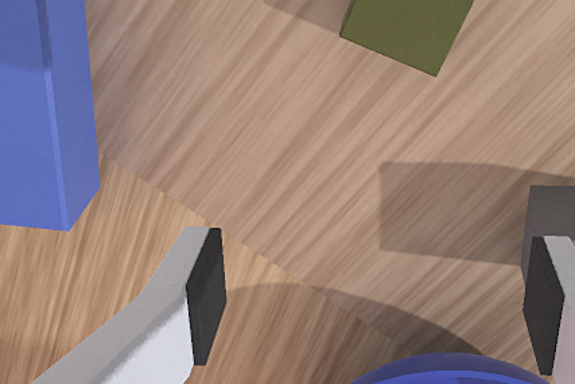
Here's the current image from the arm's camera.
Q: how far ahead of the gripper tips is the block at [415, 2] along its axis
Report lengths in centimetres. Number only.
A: 8.5
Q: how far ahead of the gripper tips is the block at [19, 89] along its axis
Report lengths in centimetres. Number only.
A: 7.2
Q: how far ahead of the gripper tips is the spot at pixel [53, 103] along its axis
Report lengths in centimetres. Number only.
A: 7.4
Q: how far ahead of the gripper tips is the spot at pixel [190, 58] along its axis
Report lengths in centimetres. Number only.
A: 10.4
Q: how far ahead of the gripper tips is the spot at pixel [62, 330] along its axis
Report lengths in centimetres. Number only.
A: 11.1
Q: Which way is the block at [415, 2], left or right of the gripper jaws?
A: right
